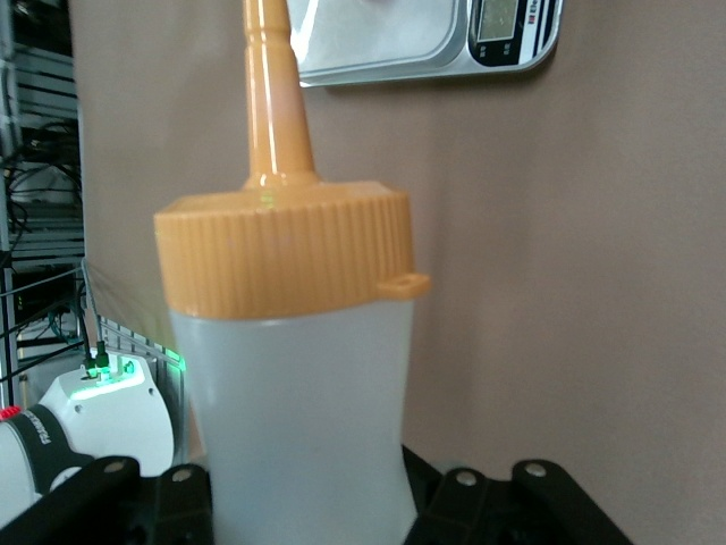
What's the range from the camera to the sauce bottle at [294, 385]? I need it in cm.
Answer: Roughly 8.0 centimeters
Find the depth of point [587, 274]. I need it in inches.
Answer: Roughly 10.2 inches
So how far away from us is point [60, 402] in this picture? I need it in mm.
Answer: Roughly 494 millimeters
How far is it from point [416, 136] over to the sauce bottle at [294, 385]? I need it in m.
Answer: Roughly 0.266 meters
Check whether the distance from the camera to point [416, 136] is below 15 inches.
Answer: Yes
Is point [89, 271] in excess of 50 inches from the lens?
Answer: No
